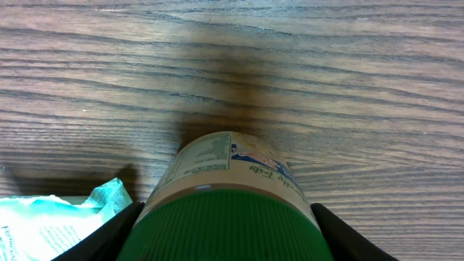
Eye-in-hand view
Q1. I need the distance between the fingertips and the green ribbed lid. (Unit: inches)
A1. 1.6 inches

